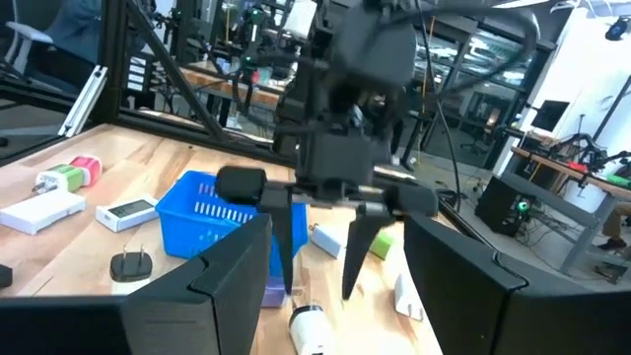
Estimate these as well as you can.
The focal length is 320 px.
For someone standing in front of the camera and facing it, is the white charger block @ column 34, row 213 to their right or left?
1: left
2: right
2: right
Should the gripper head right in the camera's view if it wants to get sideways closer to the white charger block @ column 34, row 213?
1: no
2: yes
1: no
